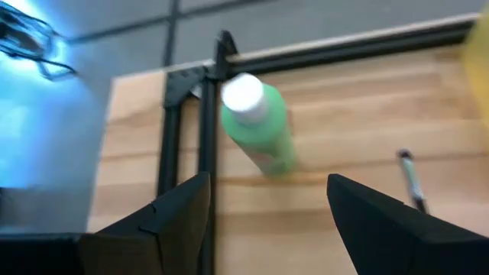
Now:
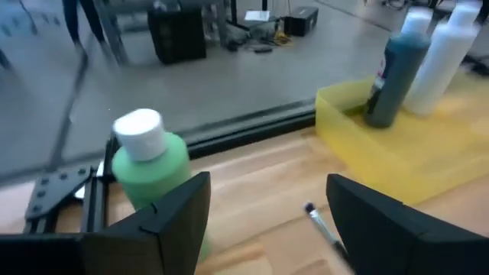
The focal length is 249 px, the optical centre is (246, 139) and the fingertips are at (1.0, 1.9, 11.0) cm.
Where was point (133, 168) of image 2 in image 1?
[237, 126]
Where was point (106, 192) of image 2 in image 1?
[215, 92]
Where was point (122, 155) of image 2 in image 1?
[228, 113]
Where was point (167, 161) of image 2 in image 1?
[266, 127]
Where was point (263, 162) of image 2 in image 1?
[369, 88]
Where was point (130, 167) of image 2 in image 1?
[235, 124]
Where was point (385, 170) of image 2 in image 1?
out of view
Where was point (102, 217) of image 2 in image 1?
[213, 115]
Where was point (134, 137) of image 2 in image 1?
[239, 112]
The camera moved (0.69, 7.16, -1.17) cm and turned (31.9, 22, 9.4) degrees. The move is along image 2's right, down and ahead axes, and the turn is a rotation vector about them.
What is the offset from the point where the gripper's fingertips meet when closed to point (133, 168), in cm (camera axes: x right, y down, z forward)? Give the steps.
Same point in image 1: (237, 126)
Lens distortion: small
With the camera's turn undone = (237, 126) rotated by (-31.9, -22, -9.4) degrees = (134, 297)
Parallax in y = 297 − 168 = 129 px
Pixels from centre = 297 − 139 = 158 px
Depth = (focal length × move down − pixels from centre × move ahead) ÷ parallax = (249 × 7.16 − 158 × (-1.17)) ÷ 129 = (1782.84 − (-184.86)) ÷ 129 = 1967.7 ÷ 129 = 15.3 cm
Right of the camera = (x − centre x) × depth ÷ focal length = (133 − 246) × 15.3 ÷ 249 = -6.9 cm
Down from the camera = (y − centre y) × depth ÷ focal length = (168 − 139) × 15.3 ÷ 249 = 1.8 cm
From the fingertips = (right, down, depth) − fingertips = (-6.9, 1.8, 15.3) − (1.0, 1.9, 11.0) = (-7.9, -0.1, 4.3) cm
Would the fingertips close on that exact spot? no
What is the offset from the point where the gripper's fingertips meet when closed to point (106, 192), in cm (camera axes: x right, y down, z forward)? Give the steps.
Same point in image 1: (215, 92)
Lens distortion: small
With the camera's turn undone = (215, 92) rotated by (-31.9, -22, -9.4) degrees = (103, 257)
Parallax in y = 257 − 192 = 65 px
Pixels from centre = 257 − 139 = 118 px
Depth = (focal length × move down − pixels from centre × move ahead) ÷ parallax = (249 × 7.16 − 118 × (-1.17)) ÷ 65 = (1782.84 − (-138.06)) ÷ 65 = 1920.9 ÷ 65 = 29.6 cm
Right of the camera ≈ -16.9 cm
Down from the camera ≈ 6.3 cm
From the fingertips = (right, down, depth) − fingertips = (-16.9, 6.3, 29.6) − (1.0, 1.9, 11.0) = (-17.9, 4.4, 18.6) cm
Would the fingertips close on that exact spot? no
